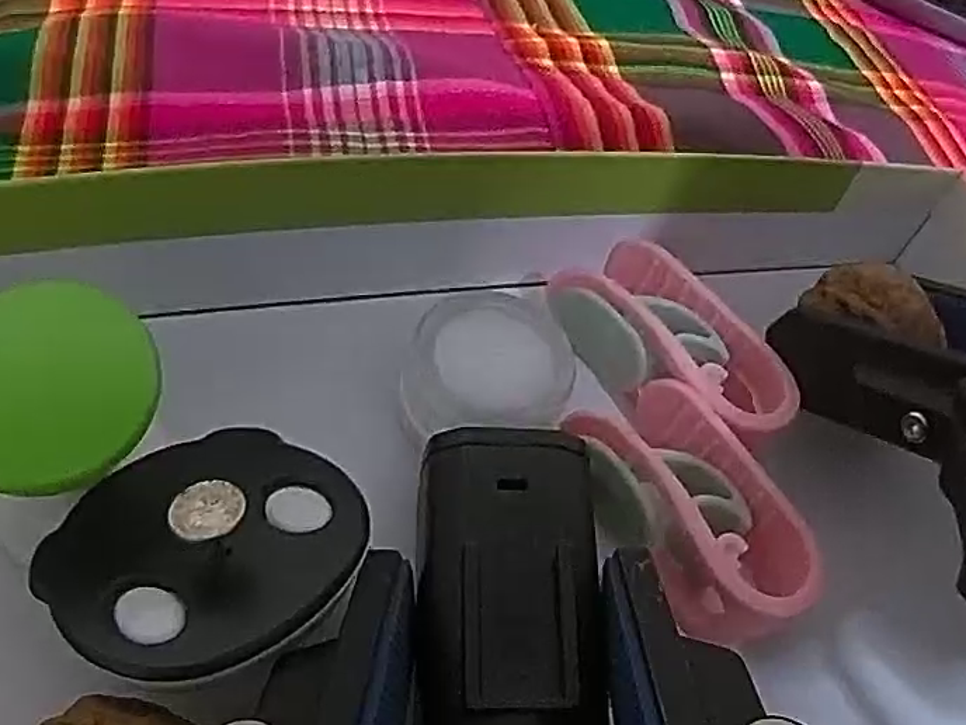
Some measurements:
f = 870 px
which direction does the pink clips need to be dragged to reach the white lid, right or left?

Left.

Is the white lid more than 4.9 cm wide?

Nope.

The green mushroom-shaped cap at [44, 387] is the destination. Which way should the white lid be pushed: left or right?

Left.

